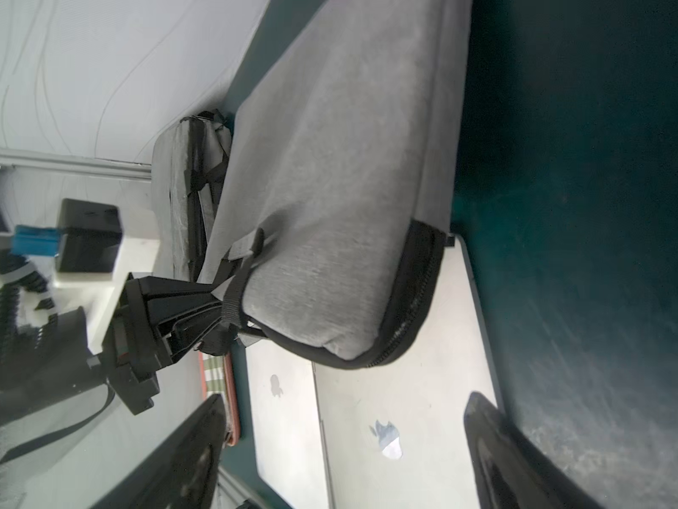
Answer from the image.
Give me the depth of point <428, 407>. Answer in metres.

0.227 m

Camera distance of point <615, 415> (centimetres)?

15.0 cm

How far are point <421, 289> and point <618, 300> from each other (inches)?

4.3 in

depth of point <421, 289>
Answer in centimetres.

13.0 cm

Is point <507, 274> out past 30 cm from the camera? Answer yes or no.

No

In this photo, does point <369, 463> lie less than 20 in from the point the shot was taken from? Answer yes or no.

Yes

